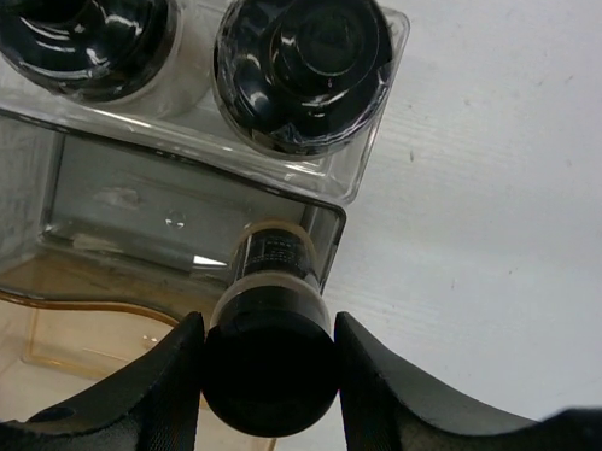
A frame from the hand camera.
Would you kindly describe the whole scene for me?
A gripper is reaching in from the bottom of the view, with a dark-topped container between its fingers. Beside it is a see-through plastic rack with sections, and two more containers with shiny dark tops sit at its far end. Everything rests on a plain, pale surface with a few small specks on it.

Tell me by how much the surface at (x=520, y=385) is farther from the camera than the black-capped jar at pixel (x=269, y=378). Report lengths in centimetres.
about 17.4 cm

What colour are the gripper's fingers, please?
The gripper's fingers are black.

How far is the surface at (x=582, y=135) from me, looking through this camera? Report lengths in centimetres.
about 27.2 cm

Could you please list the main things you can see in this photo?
Black-topped containers, clear plastic rack, black gripper, pale surface

